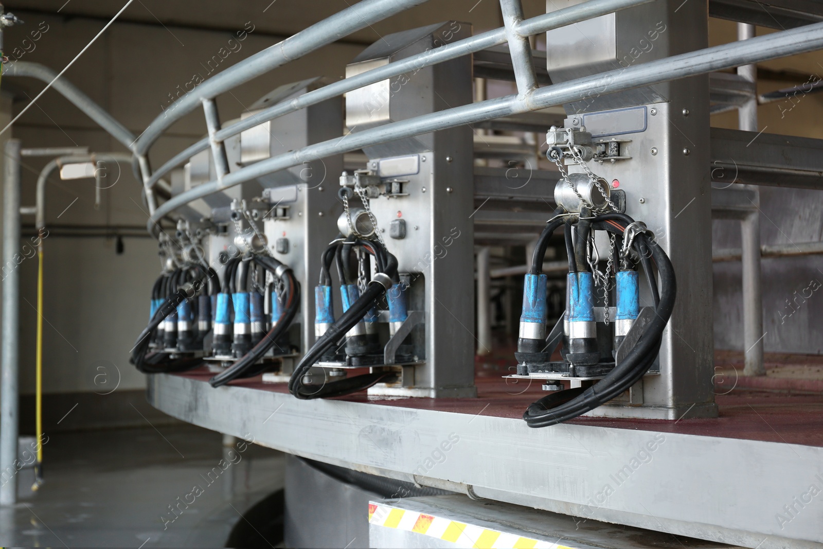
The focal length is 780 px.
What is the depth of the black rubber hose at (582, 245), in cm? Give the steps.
Edges: (582, 218), (581, 271)
Real size ~ 12.4 cm
Size in the image = sqrt((582 - 581)**2 + (271 - 218)**2) = 53 px
Depth = focal length * real size / size in the image = 780 * 12.4 / 53 = 182.5 cm
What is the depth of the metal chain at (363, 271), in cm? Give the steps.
Edges: (362, 248), (361, 294)
Real size ~ 15.9 cm
Size in the image = sqrt((362 - 361)**2 + (294 - 248)**2) = 46 px
Depth = focal length * real size / size in the image = 780 * 15.9 / 46 = 269.6 cm
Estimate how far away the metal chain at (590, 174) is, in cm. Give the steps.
Edges: (570, 147), (617, 211)
Real size ~ 19.1 cm
Size in the image = sqrt((617 - 570)**2 + (211 - 147)**2) = 79 px
Depth = focal length * real size / size in the image = 780 * 19.1 / 79 = 188.6 cm
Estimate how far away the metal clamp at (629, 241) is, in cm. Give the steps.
Edges: (645, 224), (619, 255)
Real size ~ 9.2 cm
Size in the image = sqrt((645 - 619)**2 + (255 - 224)**2) = 40 px
Depth = focal length * real size / size in the image = 780 * 9.2 / 40 = 179.4 cm
